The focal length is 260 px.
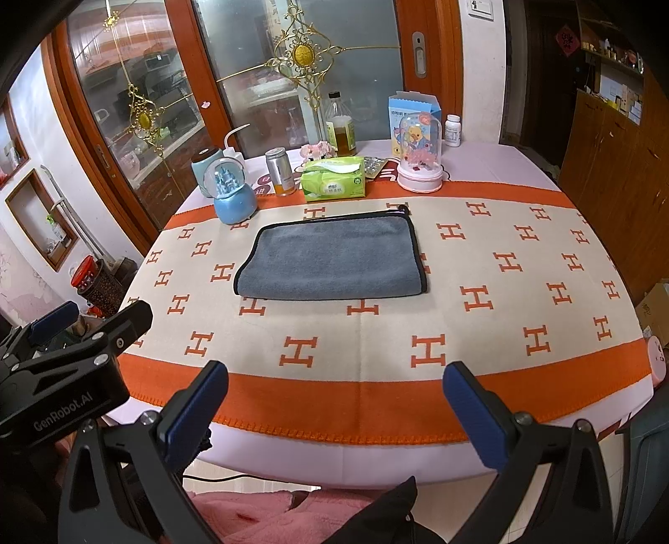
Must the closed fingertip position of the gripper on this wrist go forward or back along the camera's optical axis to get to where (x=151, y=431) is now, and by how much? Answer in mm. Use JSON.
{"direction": "back", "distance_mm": 68}

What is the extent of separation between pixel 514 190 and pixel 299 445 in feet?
2.26

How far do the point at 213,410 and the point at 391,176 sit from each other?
0.61 metres

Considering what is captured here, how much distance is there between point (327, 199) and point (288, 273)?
22.2 cm

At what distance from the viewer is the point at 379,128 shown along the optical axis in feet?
2.46

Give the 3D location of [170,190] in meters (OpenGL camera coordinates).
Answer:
(-0.783, 0.462, -0.970)

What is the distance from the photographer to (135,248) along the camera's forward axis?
1.17 m

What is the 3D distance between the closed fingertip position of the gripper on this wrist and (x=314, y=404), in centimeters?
19.4

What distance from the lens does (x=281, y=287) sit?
1.251 feet

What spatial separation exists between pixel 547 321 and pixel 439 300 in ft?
0.61

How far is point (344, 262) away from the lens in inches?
16.01

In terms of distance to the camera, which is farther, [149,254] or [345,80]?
[345,80]

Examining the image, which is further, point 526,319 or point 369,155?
point 369,155

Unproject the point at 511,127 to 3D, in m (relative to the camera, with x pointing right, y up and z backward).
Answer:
(2.062, 1.872, -2.007)

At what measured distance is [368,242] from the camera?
427mm

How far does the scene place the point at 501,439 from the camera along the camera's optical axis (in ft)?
0.20

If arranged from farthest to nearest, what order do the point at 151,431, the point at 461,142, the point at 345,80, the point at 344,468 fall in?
the point at 461,142
the point at 345,80
the point at 344,468
the point at 151,431

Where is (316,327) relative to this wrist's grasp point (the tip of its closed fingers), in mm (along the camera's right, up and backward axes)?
(-28, -19, -227)

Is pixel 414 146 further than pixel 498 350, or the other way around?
pixel 414 146

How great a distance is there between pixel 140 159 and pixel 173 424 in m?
1.31

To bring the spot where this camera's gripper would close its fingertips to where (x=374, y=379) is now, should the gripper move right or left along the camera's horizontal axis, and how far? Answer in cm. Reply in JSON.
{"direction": "right", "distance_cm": 4.7}

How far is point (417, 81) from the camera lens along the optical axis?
0.57m

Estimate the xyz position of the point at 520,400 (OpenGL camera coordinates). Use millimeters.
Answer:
(235, -144, -239)

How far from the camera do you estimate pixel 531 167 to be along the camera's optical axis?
55.9 cm

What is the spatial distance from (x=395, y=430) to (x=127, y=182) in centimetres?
145.8

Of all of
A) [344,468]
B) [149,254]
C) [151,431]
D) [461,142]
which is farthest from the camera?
[461,142]

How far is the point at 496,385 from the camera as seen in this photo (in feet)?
0.85
